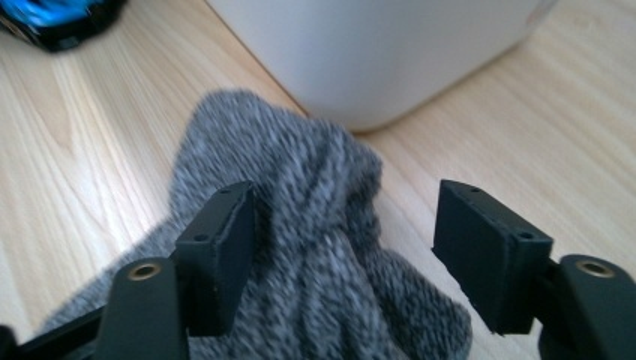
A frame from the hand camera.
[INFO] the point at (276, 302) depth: 4 inches
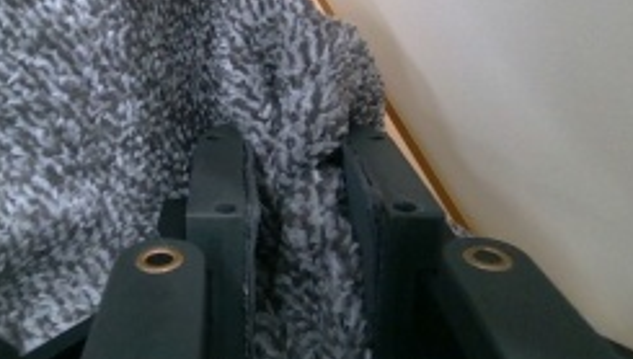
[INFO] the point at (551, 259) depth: 5 inches
